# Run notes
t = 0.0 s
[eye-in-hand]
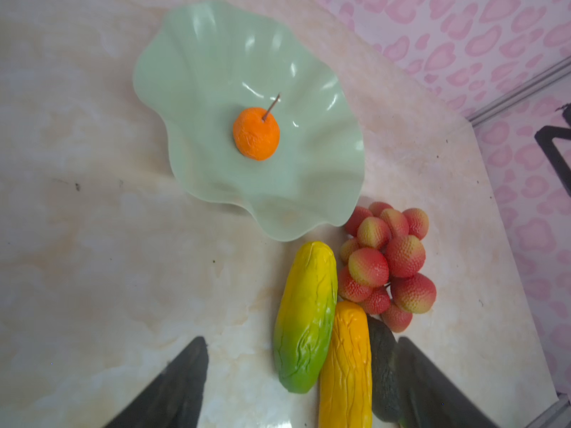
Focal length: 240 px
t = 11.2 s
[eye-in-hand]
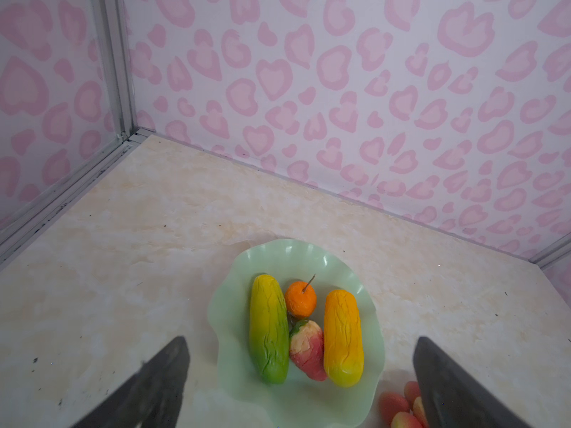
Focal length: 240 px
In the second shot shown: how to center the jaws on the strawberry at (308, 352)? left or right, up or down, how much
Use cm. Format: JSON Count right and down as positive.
{"right_cm": 1.2, "down_cm": 19.0}
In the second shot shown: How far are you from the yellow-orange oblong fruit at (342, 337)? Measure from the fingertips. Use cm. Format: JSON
{"result_cm": 23.1}
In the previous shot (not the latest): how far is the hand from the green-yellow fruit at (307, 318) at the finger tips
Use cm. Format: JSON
{"result_cm": 10.8}
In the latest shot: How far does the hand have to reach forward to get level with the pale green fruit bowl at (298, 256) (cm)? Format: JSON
{"result_cm": 25.3}
